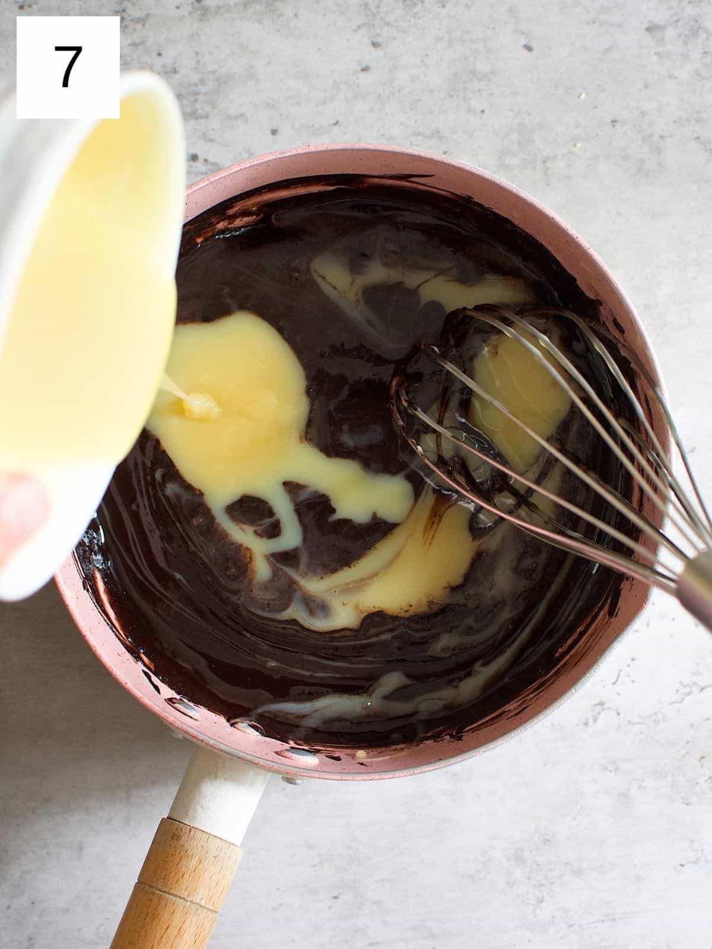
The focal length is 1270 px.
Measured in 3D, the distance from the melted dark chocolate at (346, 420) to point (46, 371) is 95 mm.
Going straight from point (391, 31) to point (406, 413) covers 108 mm.
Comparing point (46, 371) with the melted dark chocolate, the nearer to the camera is point (46, 371).
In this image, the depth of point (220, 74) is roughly 357 mm.
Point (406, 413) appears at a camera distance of 354 mm.
